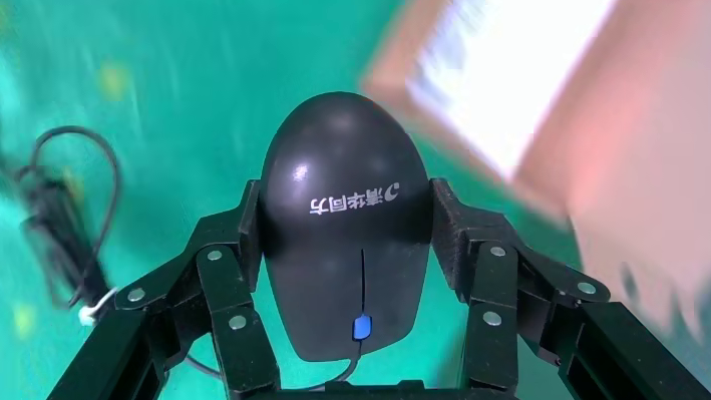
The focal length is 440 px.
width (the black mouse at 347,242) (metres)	0.06
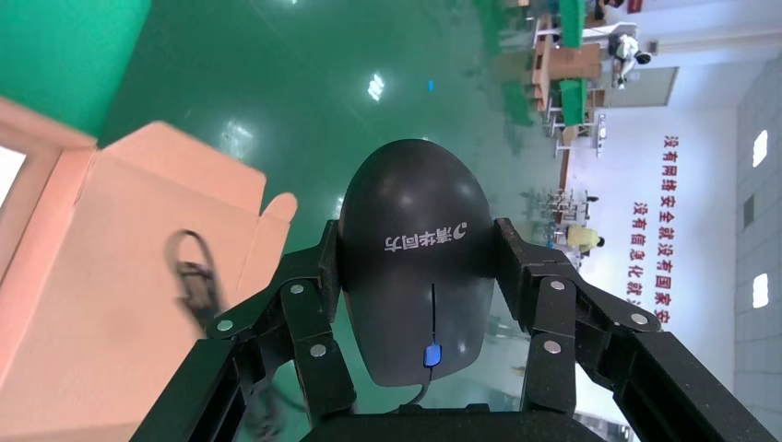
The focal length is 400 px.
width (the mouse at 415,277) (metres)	0.06
